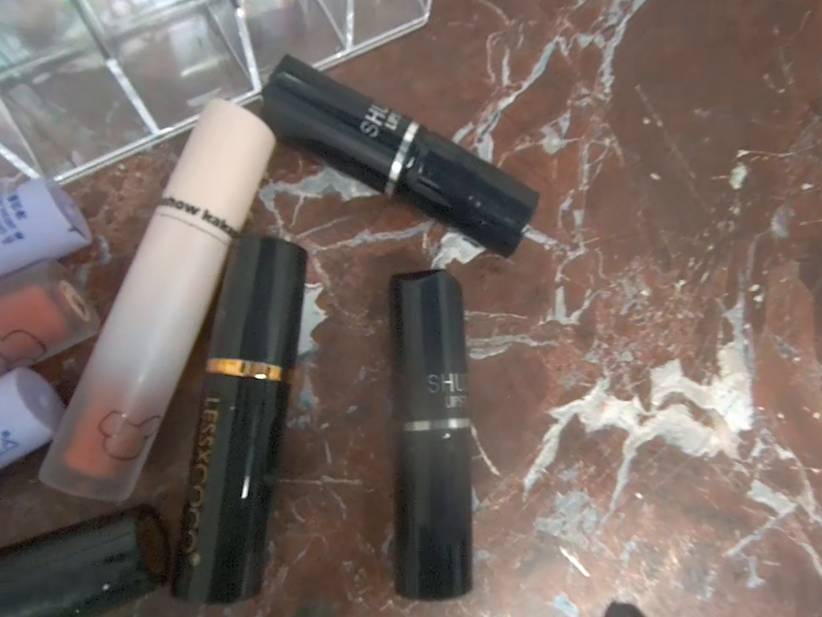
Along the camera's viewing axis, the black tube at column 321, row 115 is 13.1 cm out.
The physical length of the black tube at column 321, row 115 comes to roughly 7.6 cm.
